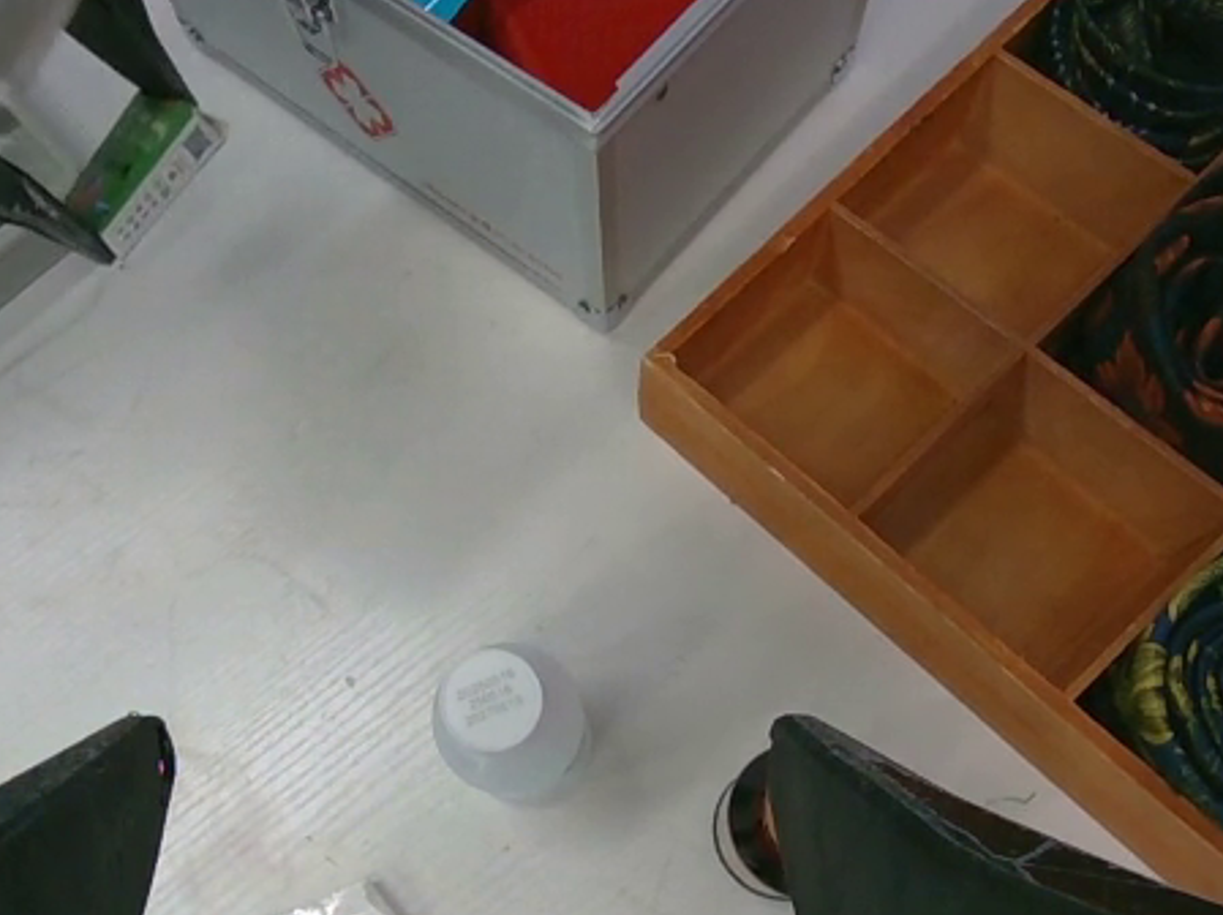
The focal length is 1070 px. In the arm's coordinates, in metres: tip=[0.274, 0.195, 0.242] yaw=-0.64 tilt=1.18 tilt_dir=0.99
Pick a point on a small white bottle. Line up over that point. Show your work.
Small white bottle: pixel (507, 714)
Going straight down, the gripper lands at: (557, 850)
Error right in the picture ≈ -0.007 m
Error up in the picture ≈ 0.028 m
Picture right, in the arm's axes = (cos(yaw), sin(yaw)) = (cos(-0.64), sin(-0.64)) = (0.802, -0.597)
Picture up, in the arm's axes = (-sin(yaw), cos(yaw)) = (0.597, 0.802)
Move = error right × picture right + error up × picture up = -0.007 × (0.802, -0.597) + 0.028 × (0.597, 0.802) = (0.011, 0.027) m
Goal = tip + move = (0.274, 0.195) + (0.011, 0.027) = (0.285, 0.222) m
Length of the move = √(0.011² + 0.027²) = 0.029 m
Lined up already (within 0.02 m)? 0.029 ≥ 0.02, so no
